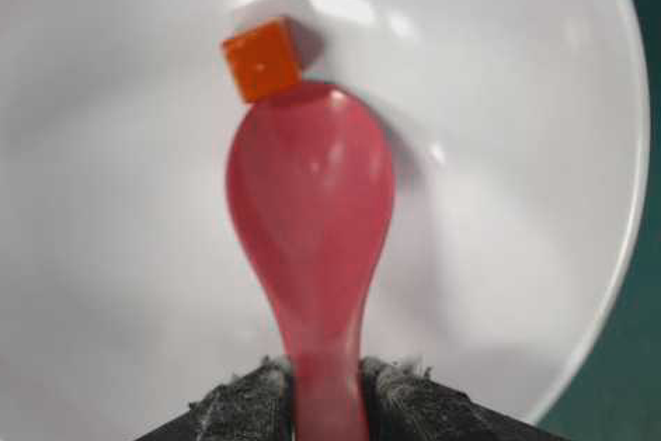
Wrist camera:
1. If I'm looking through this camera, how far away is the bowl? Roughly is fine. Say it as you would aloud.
Twenty-two centimetres
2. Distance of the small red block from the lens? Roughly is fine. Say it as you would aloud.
Twenty centimetres
